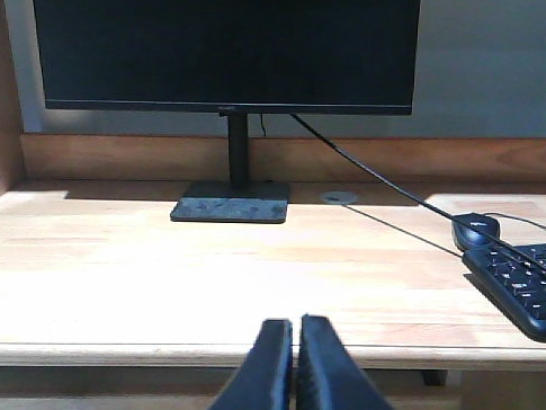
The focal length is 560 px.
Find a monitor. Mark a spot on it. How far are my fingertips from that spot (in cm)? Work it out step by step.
Where the fingertips would meet: at (300, 357), depth ≈ 12.0 cm
Monitor: at (227, 35), depth ≈ 78.8 cm
Forward = object depth − fingertip depth = 78.8 − 12.0 = 66.8 cm
Right of the fingertips ≈ -10.1 cm
Down from the fingertips ≈ -28.6 cm
Total distance = √(forward² + right² + down²) = √(66.8² + (-10.1)² + (-28.6)²) = 73.4 cm
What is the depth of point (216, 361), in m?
0.53
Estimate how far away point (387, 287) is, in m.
0.65
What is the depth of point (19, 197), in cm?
90.8
